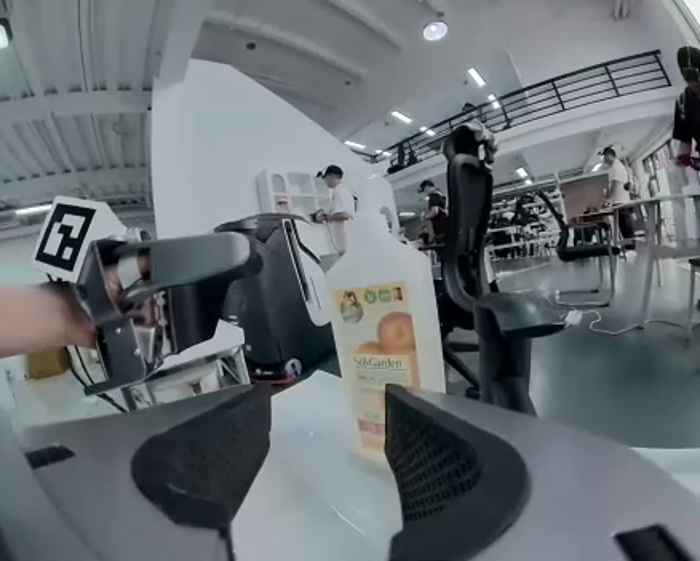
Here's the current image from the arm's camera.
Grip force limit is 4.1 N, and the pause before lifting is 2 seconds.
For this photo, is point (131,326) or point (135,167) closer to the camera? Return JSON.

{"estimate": "point (131,326)"}

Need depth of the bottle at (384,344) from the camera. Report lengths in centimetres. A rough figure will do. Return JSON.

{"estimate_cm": 21}

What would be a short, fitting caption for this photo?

Gripper reaching for a labelled bottle

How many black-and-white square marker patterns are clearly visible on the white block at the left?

One

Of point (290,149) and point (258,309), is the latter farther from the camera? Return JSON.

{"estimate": false}

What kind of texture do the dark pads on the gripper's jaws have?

The dark pads have a grid-like texture of small raised or recessed cells.

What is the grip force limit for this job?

The grip force limit is 4.1 N.

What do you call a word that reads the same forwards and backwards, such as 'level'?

A word that reads the same in both directions is called a palindrome.

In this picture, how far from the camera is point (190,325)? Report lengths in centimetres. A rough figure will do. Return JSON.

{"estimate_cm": 20}

